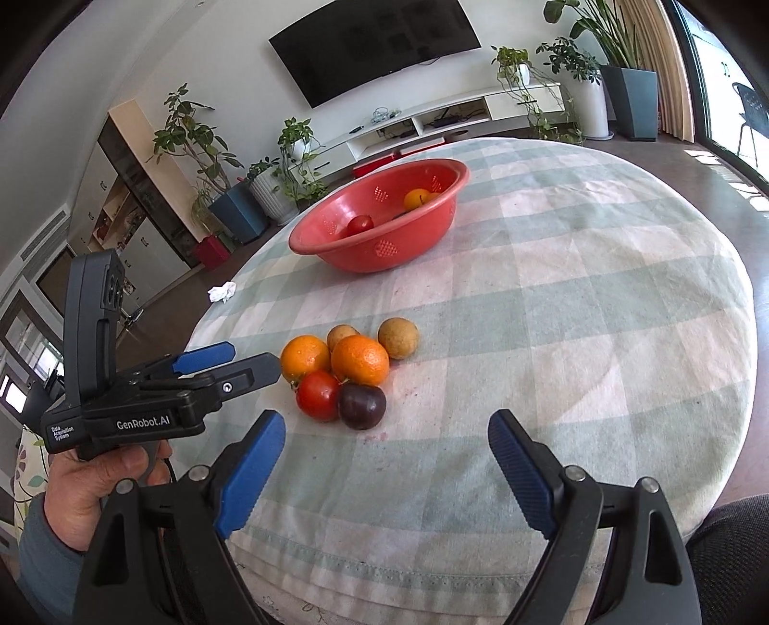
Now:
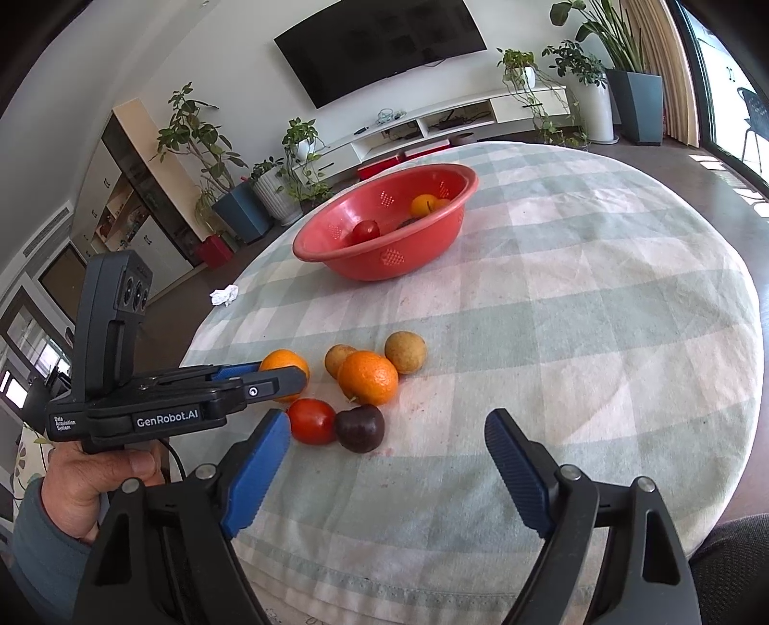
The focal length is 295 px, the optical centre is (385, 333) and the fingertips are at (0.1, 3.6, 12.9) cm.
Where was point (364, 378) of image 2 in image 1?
[353, 358]
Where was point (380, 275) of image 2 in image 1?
[374, 267]
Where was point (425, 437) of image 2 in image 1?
[418, 420]
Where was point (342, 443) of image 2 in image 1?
[345, 421]
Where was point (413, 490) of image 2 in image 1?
[407, 472]
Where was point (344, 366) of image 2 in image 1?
[337, 349]
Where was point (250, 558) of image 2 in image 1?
[247, 546]
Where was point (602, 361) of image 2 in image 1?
[593, 344]
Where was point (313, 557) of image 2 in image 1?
[309, 542]
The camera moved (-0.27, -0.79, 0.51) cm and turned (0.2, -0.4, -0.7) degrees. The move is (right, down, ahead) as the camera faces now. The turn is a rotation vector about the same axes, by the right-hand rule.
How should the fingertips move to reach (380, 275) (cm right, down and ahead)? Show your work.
In image 1: (374, 267)
Lens distortion: small
Corrected for the turn = (374, 267) rotated by (-0.2, 0.4, 0.7) degrees = (377, 268)
Parallax in y = 268 − 275 = -7 px, too small to triangulate
Depth by eye ≈ 25.7 cm
Right of the camera = (x − centre x) × depth / focal length = (380 − 385) × 25.7 / 295 = -0.4 cm
Down from the camera = (y − centre y) × depth / focal length = (275 − 333) × 25.7 / 295 = -5.1 cm
Offset = (right, down, depth) − fingertips = (-0.4, -5.1, 25.7) − (0.1, 3.6, 12.9) = (-0.5, -8.7, 12.8) cm
Between the fingers? no
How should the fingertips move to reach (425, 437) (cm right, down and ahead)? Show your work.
In image 1: (418, 420)
Lens distortion: too large to triangulate
Depth by eye ≈ 15.8 cm
Right of the camera ≈ 2.2 cm
Down from the camera ≈ 5.8 cm
Offset = (right, down, depth) − fingertips = (2.2, 5.8, 15.8) − (0.1, 3.6, 12.9) = (2.1, 2.2, 2.9) cm
Between the fingers? no
